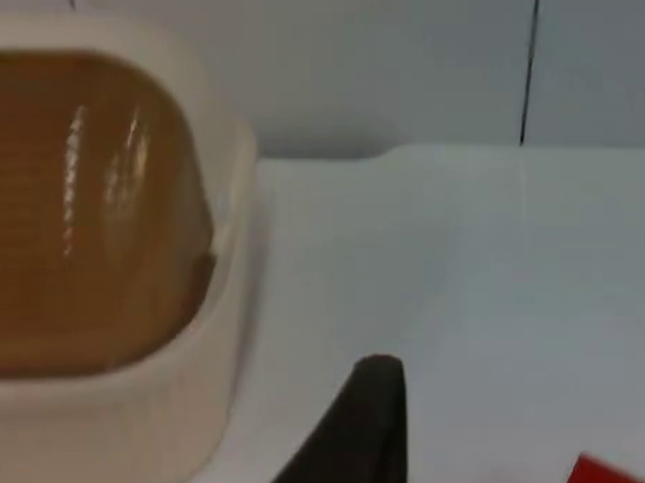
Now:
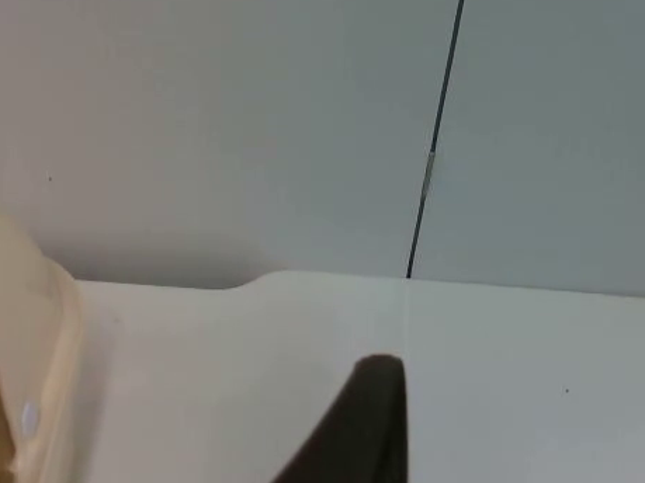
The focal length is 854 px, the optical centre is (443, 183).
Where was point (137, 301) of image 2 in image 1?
[287, 173]
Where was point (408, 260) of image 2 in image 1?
[520, 126]
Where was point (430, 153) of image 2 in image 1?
[533, 15]
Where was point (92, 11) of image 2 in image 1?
out of view
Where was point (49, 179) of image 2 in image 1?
[208, 69]
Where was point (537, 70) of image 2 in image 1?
out of view
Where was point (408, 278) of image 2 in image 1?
[521, 144]
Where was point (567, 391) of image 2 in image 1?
out of view
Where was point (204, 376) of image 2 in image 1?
[350, 225]
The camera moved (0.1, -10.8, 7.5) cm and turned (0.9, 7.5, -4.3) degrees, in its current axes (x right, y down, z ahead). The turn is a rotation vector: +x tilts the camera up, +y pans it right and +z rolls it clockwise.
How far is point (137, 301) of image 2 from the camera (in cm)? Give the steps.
Same point in image 1: (287, 173)
Lens distortion: small
Without the rotation = (287, 173) rotated by (-0.9, -7.5, 4.3) degrees = (169, 170)
Disparity in y = 170 - 301 = -131 px
Pixels from centre = 170 - 183 = -13 px
Depth = (focal length × move down - pixels from centre × move ahead) / disparity = (854 × (-10.8) - (-13) × 7.5) / (-131) = (-9223.2 - (-97.5)) / (-131) = -9125.7 / (-131) = 69.7 cm
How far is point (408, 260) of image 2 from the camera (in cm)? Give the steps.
Same point in image 1: (520, 126)
Lens distortion: small
Without the rotation = (520, 126) rotated by (-0.9, -7.5, 4.3) degrees = (412, 141)
Disparity in y = 141 - 260 = -119 px
Pixels from centre = 141 - 183 = -42 px
Depth = (focal length × move down - pixels from centre × move ahead) / disparity = (854 × (-10.8) - (-42) × 7.5) / (-119) = (-9223.2 - (-315)) / (-119) = -8908.2 / (-119) = 74.9 cm
